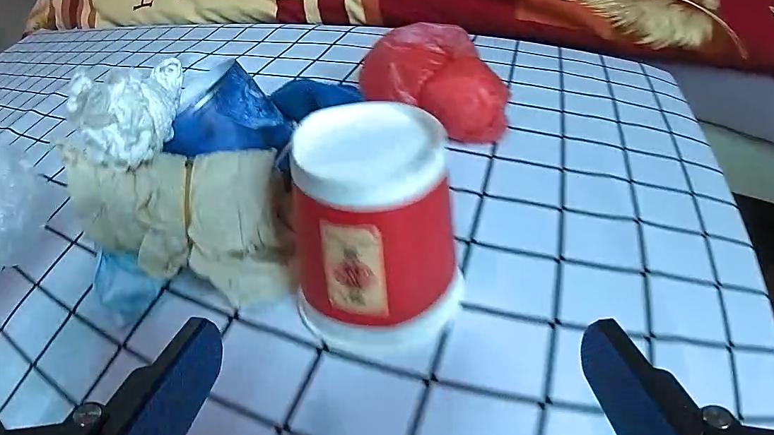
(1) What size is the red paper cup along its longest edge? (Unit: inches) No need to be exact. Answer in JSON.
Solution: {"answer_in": 4}
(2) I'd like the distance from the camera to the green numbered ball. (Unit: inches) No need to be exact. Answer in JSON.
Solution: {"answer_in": null}
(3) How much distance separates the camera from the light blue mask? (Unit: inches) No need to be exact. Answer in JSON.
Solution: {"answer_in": 7}
